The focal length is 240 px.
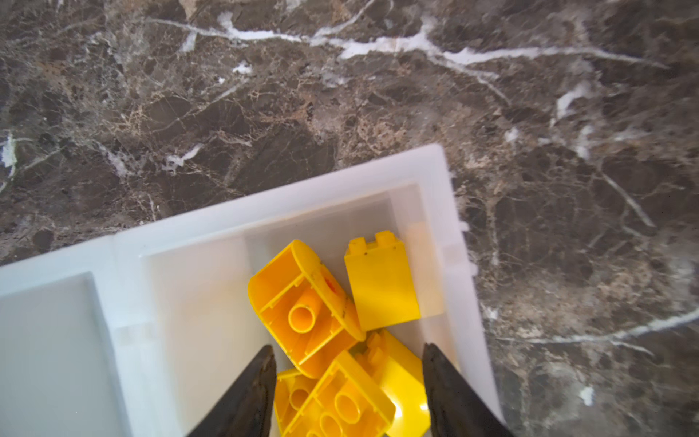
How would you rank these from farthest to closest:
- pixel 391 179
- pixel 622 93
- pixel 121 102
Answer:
pixel 121 102
pixel 622 93
pixel 391 179

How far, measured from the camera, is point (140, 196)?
172mm

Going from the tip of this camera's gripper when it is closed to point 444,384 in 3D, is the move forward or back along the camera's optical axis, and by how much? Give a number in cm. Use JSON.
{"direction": "back", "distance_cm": 2.0}

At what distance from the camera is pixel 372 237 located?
0.158m

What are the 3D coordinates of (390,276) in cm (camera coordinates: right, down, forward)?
(2.3, 2.7, 12.6)

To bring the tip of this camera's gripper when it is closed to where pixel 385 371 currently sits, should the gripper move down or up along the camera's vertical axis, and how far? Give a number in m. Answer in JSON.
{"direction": "down", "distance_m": 0.024}

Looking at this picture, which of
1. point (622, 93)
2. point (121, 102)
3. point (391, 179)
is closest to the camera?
point (391, 179)

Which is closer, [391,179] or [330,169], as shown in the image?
[391,179]

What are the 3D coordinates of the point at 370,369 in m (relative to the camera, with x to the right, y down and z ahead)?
(0.013, 0.075, 0.131)

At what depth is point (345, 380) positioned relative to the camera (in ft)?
0.364

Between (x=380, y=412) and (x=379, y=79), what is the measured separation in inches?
6.67

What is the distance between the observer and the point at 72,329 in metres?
0.167

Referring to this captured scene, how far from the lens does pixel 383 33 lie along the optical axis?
15.9 cm

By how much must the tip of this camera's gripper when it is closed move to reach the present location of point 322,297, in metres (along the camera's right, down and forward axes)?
(-0.012, -0.015, 0.023)

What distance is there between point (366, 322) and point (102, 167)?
0.207 meters

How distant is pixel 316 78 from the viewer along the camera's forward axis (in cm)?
16.2

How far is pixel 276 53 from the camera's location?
16.4cm

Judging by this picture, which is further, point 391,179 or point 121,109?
point 121,109

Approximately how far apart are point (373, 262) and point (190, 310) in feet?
0.277

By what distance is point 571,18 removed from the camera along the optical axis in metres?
0.151

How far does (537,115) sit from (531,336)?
0.131m

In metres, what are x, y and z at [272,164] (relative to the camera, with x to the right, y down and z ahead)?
(-0.050, -0.034, 0.165)

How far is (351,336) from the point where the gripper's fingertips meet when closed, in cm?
3.6

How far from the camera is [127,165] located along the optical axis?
17.2 centimetres

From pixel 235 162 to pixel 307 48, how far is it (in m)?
0.085

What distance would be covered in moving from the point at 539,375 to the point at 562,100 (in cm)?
16.3
